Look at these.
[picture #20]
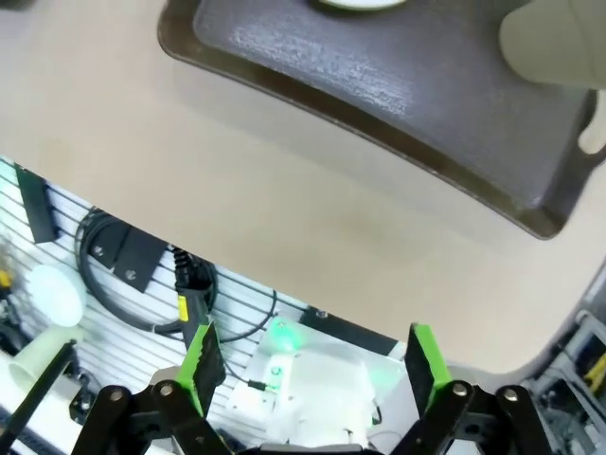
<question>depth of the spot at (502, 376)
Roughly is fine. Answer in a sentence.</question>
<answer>From the lens, the spot at (502, 376) is about 59 inches away.</answer>
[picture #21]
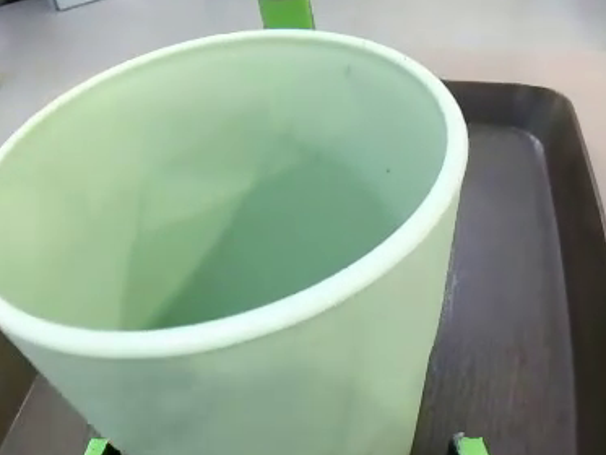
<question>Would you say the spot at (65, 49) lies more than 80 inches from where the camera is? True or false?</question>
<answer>true</answer>
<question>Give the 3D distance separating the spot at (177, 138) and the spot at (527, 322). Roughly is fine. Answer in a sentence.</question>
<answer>A straight line from the spot at (177, 138) to the spot at (527, 322) would be 7 inches long.</answer>
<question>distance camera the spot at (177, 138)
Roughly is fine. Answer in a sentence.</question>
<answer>Measured from the camera, the spot at (177, 138) is 5 inches away.</answer>
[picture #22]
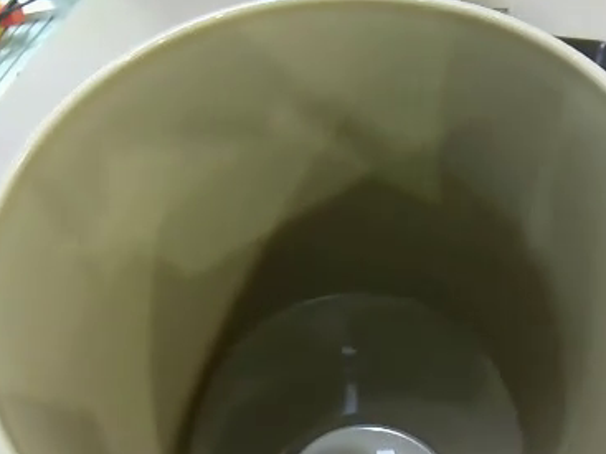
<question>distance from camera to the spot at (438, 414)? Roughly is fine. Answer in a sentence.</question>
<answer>The distance between the lens and the spot at (438, 414) is 6 inches.</answer>
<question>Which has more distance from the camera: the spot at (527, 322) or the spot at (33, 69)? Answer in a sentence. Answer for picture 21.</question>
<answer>Between the spot at (33, 69) and the spot at (527, 322), the one lying at greater depth is the spot at (33, 69).</answer>
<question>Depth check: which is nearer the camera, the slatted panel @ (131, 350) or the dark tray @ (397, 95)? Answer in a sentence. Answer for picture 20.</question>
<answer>Of the slatted panel @ (131, 350) and the dark tray @ (397, 95), the one in front from the camera's view is the dark tray.</answer>
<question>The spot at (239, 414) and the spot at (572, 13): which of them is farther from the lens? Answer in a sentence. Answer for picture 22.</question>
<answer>Depth comparison of the spot at (239, 414) and the spot at (572, 13): the farther is the spot at (572, 13).</answer>
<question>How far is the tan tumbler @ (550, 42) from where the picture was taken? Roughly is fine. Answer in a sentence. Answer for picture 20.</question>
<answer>Seen from the camera, the tan tumbler @ (550, 42) lies at a depth of 6 inches.</answer>
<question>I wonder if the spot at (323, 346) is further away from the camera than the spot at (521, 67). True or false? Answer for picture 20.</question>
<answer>true</answer>
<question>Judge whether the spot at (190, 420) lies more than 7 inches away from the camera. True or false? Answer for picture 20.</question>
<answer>false</answer>
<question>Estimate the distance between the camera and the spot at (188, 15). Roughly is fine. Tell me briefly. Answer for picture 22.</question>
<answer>The spot at (188, 15) sits 17 inches from the camera.</answer>
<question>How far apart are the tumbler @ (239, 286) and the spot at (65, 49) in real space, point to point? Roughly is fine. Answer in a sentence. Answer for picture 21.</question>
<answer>As the crow flies, the tumbler @ (239, 286) to the spot at (65, 49) is 136 inches.</answer>
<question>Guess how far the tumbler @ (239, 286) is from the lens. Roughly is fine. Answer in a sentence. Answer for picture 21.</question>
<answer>Looking through the camera, the tumbler @ (239, 286) is about 6 inches away.</answer>
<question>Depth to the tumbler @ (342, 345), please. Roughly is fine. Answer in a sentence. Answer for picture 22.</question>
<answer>In camera coordinates, the tumbler @ (342, 345) has a depth of 6 inches.</answer>
